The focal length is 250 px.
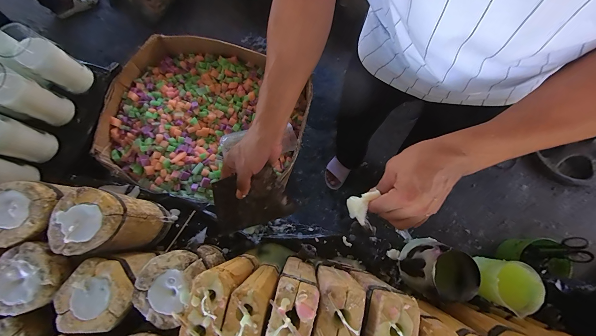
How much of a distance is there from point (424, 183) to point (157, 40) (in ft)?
2.27

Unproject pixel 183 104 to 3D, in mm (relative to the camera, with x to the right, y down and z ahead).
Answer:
(-285, -158, 629)

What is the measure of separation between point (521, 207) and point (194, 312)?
1485mm

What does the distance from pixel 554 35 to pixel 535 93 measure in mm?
99

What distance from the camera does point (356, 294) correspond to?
287 mm

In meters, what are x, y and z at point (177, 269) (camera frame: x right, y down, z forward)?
(-0.163, 0.136, 0.341)

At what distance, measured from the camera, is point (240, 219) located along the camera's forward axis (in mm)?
456

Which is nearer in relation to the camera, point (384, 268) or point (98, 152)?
point (384, 268)

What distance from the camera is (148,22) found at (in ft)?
4.60

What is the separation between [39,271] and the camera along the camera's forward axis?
0.33 meters

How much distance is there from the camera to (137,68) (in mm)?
633

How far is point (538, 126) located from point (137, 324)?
0.58 meters

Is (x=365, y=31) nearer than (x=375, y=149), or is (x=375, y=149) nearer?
(x=365, y=31)

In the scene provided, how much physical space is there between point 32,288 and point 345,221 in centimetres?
104.9

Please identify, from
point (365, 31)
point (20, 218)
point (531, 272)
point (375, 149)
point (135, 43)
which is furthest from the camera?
point (135, 43)

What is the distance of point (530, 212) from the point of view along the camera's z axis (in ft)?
3.89

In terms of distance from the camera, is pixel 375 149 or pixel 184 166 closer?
pixel 184 166

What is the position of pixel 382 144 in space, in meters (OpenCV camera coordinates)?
(0.427, -0.120, 1.278)

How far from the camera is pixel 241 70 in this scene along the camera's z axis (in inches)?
25.77

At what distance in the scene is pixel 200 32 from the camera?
4.830 ft

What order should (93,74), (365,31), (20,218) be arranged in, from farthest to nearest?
(93,74) → (365,31) → (20,218)

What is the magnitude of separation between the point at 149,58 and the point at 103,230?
0.49 m

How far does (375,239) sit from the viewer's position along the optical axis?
0.50 m
